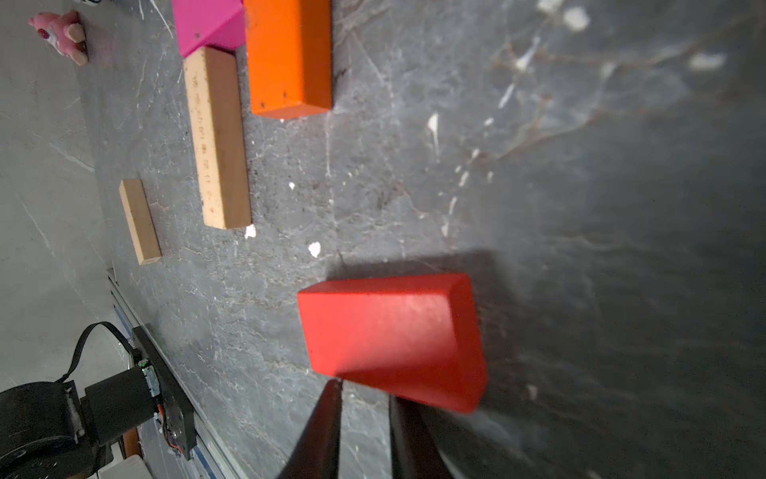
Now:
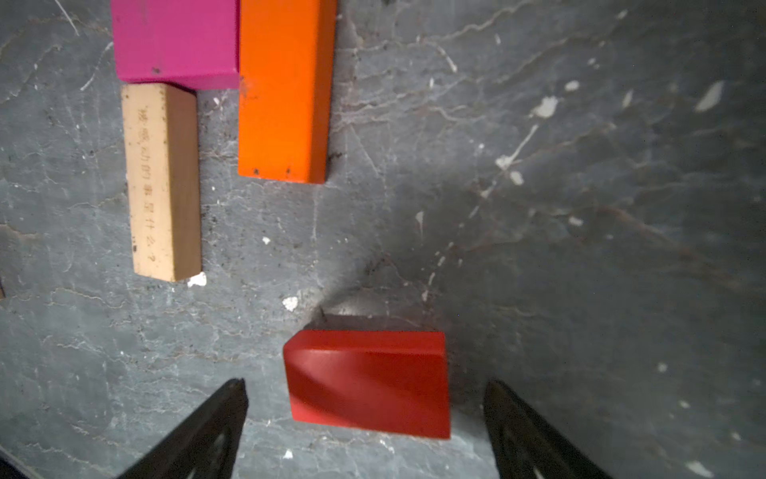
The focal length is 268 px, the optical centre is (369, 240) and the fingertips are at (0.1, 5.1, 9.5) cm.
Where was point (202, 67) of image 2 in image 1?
[222, 16]
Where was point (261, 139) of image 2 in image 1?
[263, 68]
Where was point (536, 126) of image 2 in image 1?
out of view
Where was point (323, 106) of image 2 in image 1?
[319, 15]
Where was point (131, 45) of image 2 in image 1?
[183, 21]
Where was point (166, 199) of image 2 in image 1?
[214, 154]
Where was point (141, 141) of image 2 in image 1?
[196, 105]
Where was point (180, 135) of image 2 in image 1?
[220, 93]
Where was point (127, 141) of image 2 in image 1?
[190, 109]
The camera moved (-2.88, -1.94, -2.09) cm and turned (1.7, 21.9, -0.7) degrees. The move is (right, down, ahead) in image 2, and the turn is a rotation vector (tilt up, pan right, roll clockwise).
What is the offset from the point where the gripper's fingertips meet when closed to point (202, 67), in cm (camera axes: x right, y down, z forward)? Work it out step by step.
Match in image 1: (222, 16)
Lens distortion: small
With the camera's turn undone = (222, 16) rotated by (-1.7, -21.9, 0.7) degrees = (55, -53)
Shift in x = 55 − 202 = -147 px
Pixels from centre = 55 − 369 = -314 px
Depth = (focal length × move right − pixels from centre × move ahead) / shift = (268 × (-2.88) − (-314) × (-2.09)) / (-147) = (-771.84 − 656.26) / (-147) = -1428.1 / (-147) = 9.7 cm
Right of the camera ≈ -6.1 cm
Down from the camera ≈ -5.8 cm
Offset = (right, down, depth) − fingertips = (-6.1, -5.8, 9.7) − (0.1, 5.1, 9.5) = (-6.2, -10.9, 0.2) cm
Between the fingers? no
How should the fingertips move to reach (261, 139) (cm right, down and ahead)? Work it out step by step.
Match in image 1: (263, 68)
Lens distortion: small
With the camera's turn undone = (263, 68) rotated by (-1.7, -21.9, 0.7) degrees = (122, 32)
Shift in x = 122 − 261 = -139 px
Pixels from centre = 122 − 369 = -247 px
Depth = (focal length × move right − pixels from centre × move ahead) / shift = (268 × (-2.88) − (-247) × (-2.09)) / (-139) = (-771.84 − 516.23) / (-139) = -1288.07 / (-139) = 9.3 cm
Right of the camera ≈ -3.7 cm
Down from the camera ≈ -3.2 cm
Offset = (right, down, depth) − fingertips = (-3.7, -3.2, 9.3) − (0.1, 5.1, 9.5) = (-3.8, -8.3, -0.2) cm
Between the fingers? no
